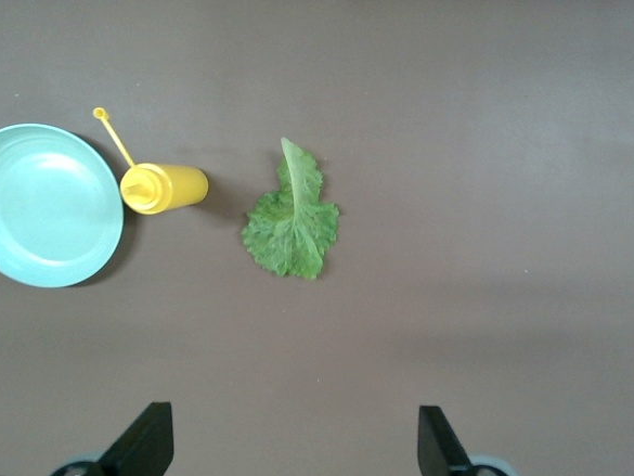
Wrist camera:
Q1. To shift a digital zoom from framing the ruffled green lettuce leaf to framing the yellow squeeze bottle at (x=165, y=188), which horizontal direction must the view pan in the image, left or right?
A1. left

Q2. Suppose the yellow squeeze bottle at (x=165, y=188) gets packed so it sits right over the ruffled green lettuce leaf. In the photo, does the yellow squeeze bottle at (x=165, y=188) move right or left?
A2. right

